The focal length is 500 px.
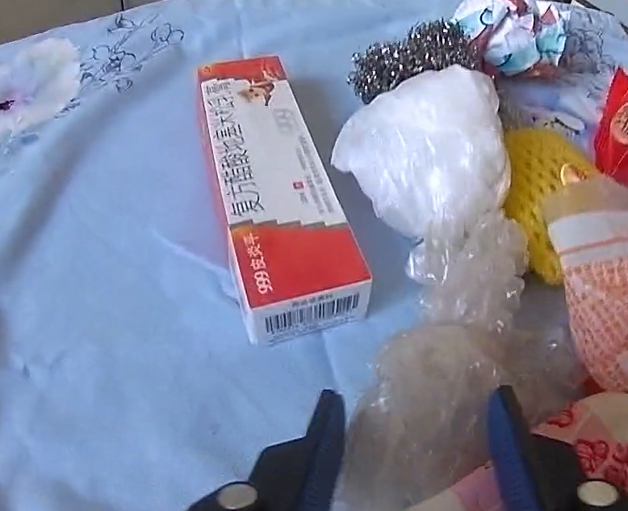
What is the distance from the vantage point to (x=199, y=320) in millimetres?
171

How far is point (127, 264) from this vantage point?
0.605ft

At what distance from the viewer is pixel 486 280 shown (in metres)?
0.137

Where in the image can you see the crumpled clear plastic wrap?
(447, 369)

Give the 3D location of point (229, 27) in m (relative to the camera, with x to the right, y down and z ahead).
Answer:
(-0.056, -0.137, 0.278)

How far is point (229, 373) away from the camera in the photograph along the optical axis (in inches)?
6.28

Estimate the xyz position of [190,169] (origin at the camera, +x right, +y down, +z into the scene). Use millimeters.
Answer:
(-56, -38, 215)

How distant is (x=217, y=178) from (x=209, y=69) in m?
0.073

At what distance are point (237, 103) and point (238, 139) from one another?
0.023 metres

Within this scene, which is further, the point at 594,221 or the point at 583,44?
the point at 583,44

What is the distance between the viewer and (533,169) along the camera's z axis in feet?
0.603

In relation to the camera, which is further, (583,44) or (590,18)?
(590,18)

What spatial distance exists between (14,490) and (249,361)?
0.310ft

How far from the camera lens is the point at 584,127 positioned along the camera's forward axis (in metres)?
0.250

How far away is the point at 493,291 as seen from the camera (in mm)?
135

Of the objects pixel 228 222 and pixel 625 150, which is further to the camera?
pixel 625 150

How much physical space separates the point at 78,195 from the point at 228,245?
0.086 metres

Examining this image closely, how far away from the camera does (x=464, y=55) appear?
208 mm
